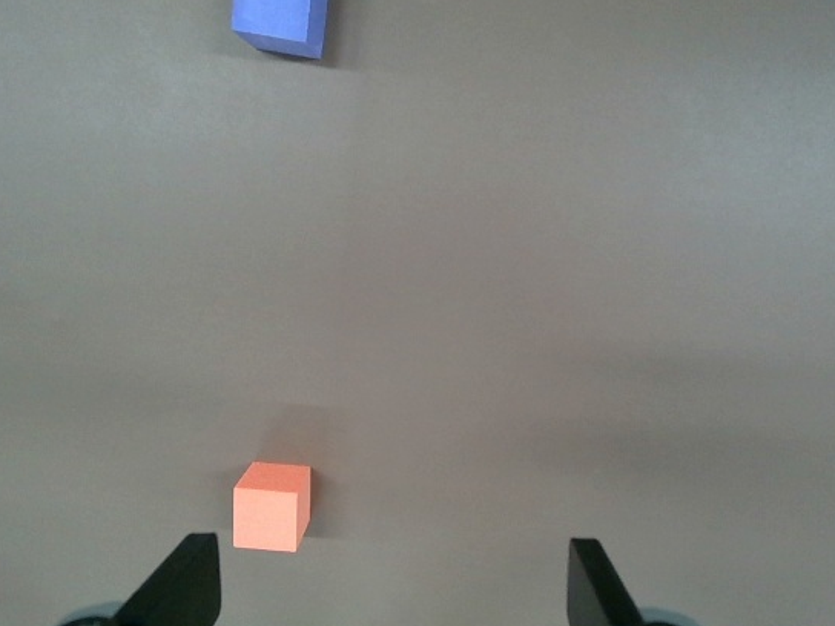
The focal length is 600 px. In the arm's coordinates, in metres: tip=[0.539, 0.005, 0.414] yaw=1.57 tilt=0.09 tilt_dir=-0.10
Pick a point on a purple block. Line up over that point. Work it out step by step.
Purple block: at (280, 9)
Going straight down, the gripper lands at: (426, 305)
Gap right in the image ≈ -0.110 m
Gap up in the image ≈ 0.245 m
Image right, in the arm's axes = (cos(yaw), sin(yaw)) = (cos(1.57), sin(1.57)) = (0.001, 1.000)
Image up, in the arm's axes = (-sin(yaw), cos(yaw)) = (-1.000, 0.001)
Move = gap right · image right + gap up · image up = -0.110 · (0.001, 1.000) + 0.245 · (-1.000, 0.001) = (-0.245, -0.110) m
Target = tip + move = (0.539, 0.005) + (-0.245, -0.110) = (0.294, -0.105) m
Distance to move = √((-0.245)² + (-0.110)²) = 0.269 m
Lined up to begin with (within 0.02 m)? 0.269 ≥ 0.02, so no
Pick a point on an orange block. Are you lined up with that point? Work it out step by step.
Orange block: at (273, 507)
Going straight down, the gripper lands at: (426, 305)
Gap right in the image ≈ -0.146 m
Gap up in the image ≈ -0.182 m
Image right, in the arm's axes = (cos(yaw), sin(yaw)) = (cos(1.57), sin(1.57)) = (0.001, 1.000)
Image up, in the arm's axes = (-sin(yaw), cos(yaw)) = (-1.000, 0.001)
Move = gap right · image right + gap up · image up = -0.146 · (0.001, 1.000) + (-0.182) · (-1.000, 0.001) = (0.182, -0.146) m
Target = tip + move = (0.539, 0.005) + (0.182, -0.146) = (0.721, -0.141) m
Distance to move = √(0.182² + (-0.146)²) = 0.233 m
Lined up (within 0.02 m)? 0.233 ≥ 0.02, so no
